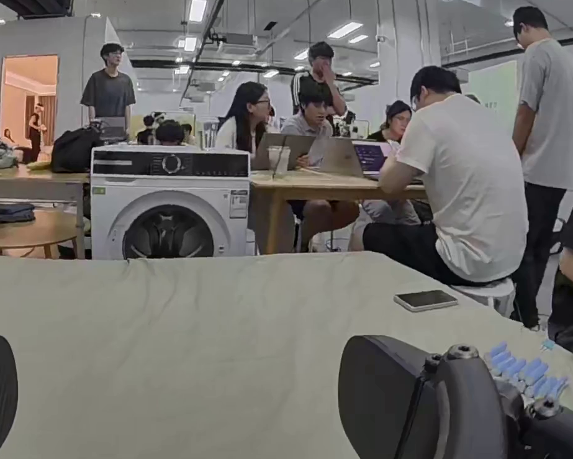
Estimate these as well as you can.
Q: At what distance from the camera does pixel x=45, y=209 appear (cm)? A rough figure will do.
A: 177 cm
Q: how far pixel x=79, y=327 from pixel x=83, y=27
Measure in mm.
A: 6237 mm
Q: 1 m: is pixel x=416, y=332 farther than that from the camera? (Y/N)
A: N
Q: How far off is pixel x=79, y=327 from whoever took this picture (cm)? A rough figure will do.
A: 49 cm
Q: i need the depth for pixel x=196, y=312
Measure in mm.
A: 621 mm
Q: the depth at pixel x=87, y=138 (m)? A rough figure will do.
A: 1.26 m
